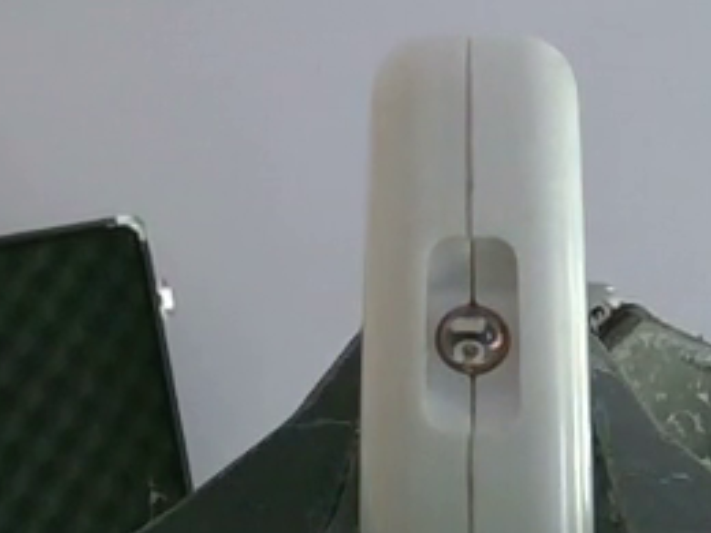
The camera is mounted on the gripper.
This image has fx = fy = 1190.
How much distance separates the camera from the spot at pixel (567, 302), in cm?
8.9cm
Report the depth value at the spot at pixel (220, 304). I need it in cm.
92.7cm
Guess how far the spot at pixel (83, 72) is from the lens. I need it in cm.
97.6cm
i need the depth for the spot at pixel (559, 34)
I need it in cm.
99.9cm
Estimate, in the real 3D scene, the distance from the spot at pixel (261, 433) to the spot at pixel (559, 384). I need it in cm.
82.8cm
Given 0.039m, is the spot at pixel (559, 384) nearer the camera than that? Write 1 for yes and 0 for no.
0
